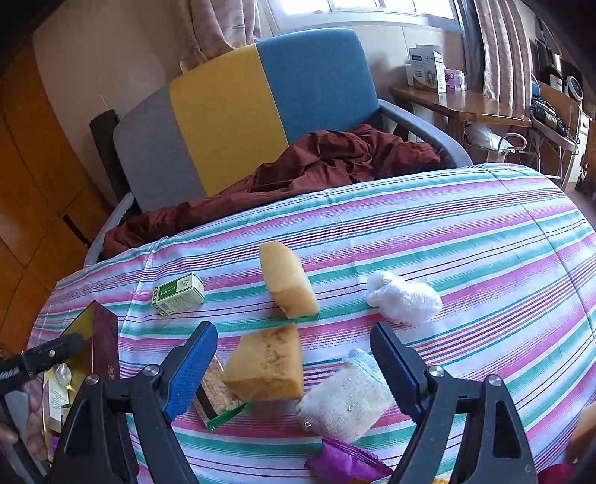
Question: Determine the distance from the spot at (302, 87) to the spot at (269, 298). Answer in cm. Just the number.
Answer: 75.4

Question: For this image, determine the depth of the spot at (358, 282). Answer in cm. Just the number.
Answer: 24.7

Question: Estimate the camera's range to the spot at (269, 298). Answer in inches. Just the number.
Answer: 10.4

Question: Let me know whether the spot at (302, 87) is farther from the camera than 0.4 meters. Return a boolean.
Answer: true

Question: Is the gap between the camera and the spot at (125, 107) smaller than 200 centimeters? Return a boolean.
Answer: true

